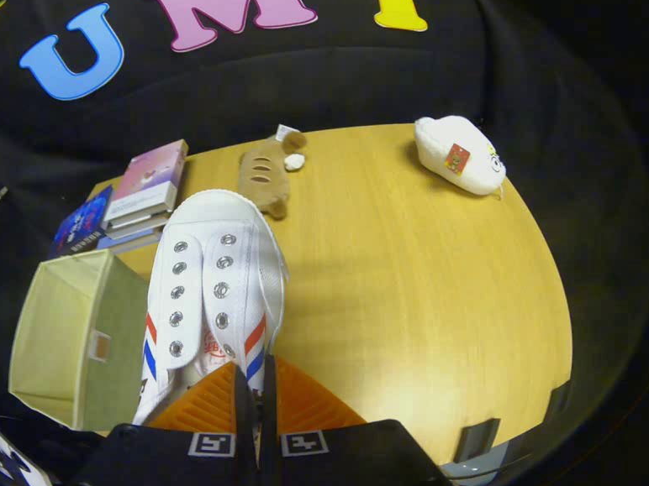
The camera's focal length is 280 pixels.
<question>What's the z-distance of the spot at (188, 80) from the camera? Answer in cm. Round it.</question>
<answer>52 centimetres</answer>
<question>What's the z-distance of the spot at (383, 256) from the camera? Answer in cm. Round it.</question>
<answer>42 centimetres</answer>
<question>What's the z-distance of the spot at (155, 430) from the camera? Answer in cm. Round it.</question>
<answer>5 centimetres</answer>
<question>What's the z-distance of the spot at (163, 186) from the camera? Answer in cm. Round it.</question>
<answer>46 centimetres</answer>
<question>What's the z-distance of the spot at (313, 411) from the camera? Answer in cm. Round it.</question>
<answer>9 centimetres</answer>
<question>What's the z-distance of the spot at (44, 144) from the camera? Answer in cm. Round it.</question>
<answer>52 centimetres</answer>
